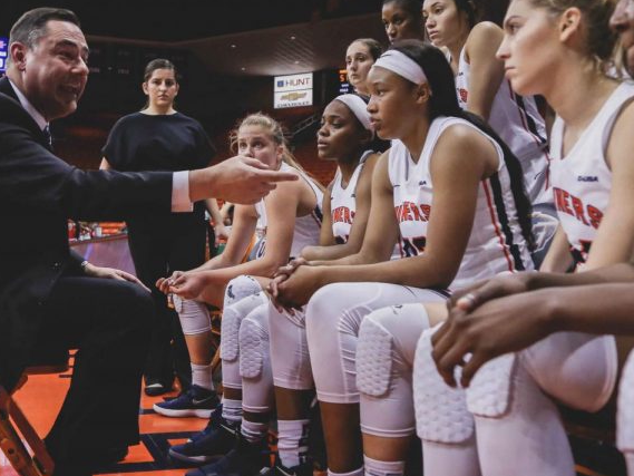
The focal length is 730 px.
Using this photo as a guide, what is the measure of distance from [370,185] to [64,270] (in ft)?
3.67

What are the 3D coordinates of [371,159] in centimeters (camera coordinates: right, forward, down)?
(19, 265, -28)

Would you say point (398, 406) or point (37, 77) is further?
point (37, 77)

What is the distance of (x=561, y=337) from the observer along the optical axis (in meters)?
1.02

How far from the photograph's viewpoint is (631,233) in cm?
131

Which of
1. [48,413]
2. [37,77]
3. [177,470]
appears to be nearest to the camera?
[37,77]

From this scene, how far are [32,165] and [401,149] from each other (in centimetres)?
107

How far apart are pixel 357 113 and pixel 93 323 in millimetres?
1408

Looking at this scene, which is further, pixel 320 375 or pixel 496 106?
pixel 496 106

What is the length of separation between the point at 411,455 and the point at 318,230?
4.51ft

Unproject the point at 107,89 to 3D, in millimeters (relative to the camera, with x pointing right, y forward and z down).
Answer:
(-5356, 18309, -3799)

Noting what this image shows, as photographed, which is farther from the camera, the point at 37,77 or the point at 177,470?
the point at 177,470

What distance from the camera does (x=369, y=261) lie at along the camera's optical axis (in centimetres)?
230

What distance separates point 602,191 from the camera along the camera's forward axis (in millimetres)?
1515

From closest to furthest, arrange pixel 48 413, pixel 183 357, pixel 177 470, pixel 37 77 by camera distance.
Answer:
pixel 37 77
pixel 177 470
pixel 48 413
pixel 183 357

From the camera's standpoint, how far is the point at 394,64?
2093 mm

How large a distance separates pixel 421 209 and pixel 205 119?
1990 cm

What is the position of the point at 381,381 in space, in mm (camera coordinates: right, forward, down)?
(138, 1605, 311)

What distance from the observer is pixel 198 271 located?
265cm

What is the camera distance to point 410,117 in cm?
211

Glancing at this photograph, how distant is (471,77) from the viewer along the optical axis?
8.66ft

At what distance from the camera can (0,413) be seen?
1938mm

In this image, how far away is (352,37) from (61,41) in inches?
598
